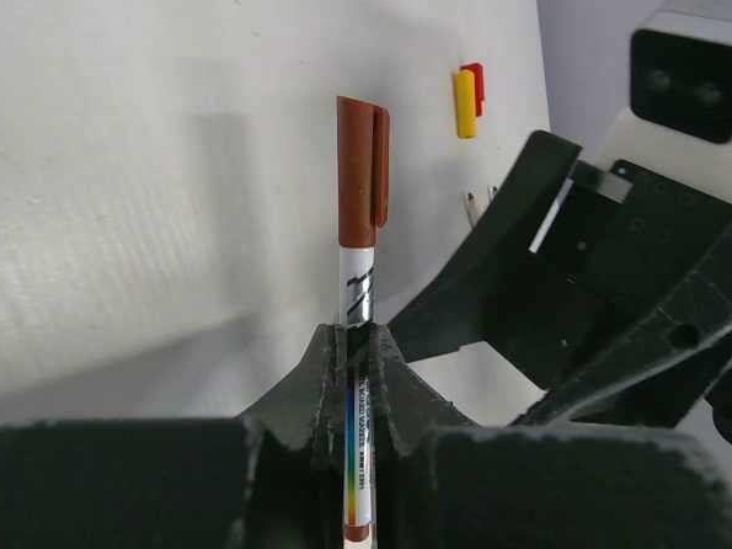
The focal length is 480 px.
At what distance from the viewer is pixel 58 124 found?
111mm

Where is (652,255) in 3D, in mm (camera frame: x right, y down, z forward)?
(107, -7, 180)

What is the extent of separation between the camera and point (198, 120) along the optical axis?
14.5 centimetres

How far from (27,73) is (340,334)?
3.86 inches

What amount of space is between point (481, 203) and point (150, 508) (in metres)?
0.339

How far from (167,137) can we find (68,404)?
75mm

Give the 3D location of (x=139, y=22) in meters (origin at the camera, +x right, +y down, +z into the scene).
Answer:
(-0.061, -0.068, 0.129)

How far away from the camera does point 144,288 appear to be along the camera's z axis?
0.420 ft

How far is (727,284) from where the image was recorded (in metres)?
0.148

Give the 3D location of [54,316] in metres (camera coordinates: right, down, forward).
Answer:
(-0.071, 0.010, 0.109)

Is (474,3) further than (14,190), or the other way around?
(474,3)

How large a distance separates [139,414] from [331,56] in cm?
15.7

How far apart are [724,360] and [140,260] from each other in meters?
0.184

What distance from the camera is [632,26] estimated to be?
519 millimetres

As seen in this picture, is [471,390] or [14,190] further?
[471,390]

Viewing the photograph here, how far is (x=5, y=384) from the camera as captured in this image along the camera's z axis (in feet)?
0.328

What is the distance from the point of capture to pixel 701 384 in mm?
163

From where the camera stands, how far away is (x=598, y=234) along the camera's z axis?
20.3 cm

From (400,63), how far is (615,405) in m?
0.192

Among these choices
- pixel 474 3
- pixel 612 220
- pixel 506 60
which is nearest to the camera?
pixel 612 220

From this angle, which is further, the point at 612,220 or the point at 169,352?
the point at 612,220

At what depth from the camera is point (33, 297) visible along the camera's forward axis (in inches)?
4.15

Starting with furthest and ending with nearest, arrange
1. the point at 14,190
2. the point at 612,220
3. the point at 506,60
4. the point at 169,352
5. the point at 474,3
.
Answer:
the point at 506,60
the point at 474,3
the point at 612,220
the point at 169,352
the point at 14,190
